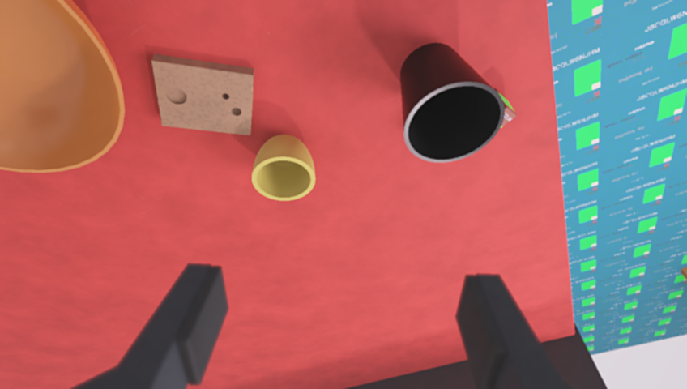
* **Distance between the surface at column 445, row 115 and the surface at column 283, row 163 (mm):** 169
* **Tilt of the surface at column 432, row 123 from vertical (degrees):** 9
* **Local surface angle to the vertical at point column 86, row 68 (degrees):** 56
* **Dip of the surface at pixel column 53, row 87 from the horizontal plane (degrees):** 10
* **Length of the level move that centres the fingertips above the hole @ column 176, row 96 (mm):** 162
